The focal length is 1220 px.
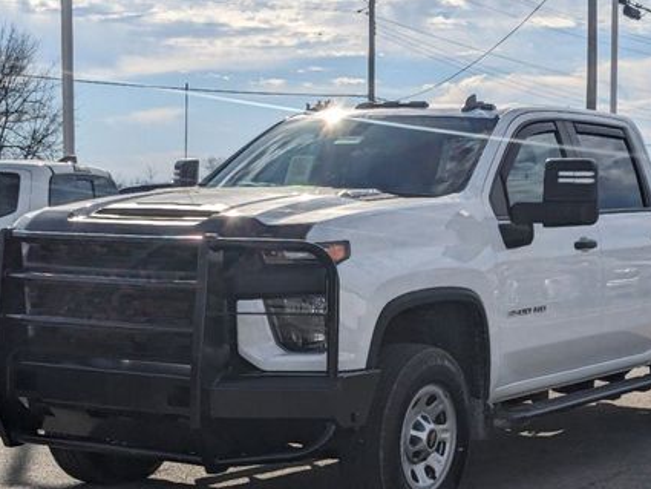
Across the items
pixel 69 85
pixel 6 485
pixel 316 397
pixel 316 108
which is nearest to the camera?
pixel 316 397

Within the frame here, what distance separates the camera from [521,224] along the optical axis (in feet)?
21.5

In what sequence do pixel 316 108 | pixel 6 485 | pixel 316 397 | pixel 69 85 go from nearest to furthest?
pixel 316 397
pixel 6 485
pixel 316 108
pixel 69 85

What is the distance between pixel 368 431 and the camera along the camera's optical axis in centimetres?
558

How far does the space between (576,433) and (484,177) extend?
2851mm

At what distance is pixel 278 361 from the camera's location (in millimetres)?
5302

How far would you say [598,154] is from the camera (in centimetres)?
784

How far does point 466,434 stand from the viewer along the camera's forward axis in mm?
6145

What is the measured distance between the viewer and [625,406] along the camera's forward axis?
9829 millimetres

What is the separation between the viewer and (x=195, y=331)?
5144 mm

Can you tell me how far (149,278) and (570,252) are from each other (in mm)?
2727

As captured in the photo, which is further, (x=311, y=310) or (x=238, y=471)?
(x=238, y=471)

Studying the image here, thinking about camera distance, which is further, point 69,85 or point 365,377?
point 69,85

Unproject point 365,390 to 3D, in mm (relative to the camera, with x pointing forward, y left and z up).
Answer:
(5418, -178, -651)

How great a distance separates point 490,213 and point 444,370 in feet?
3.26

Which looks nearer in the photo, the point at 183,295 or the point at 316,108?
the point at 183,295

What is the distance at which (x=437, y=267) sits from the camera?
5906 mm

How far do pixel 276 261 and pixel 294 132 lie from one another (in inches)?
91.5

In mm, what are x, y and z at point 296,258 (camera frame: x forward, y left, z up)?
(5284, 126, -60)

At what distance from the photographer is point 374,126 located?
7.10 meters

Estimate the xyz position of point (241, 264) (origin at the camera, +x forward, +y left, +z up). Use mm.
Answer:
(5264, 363, -86)

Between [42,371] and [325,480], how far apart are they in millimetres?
2024

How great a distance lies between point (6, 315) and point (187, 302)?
3.22 feet
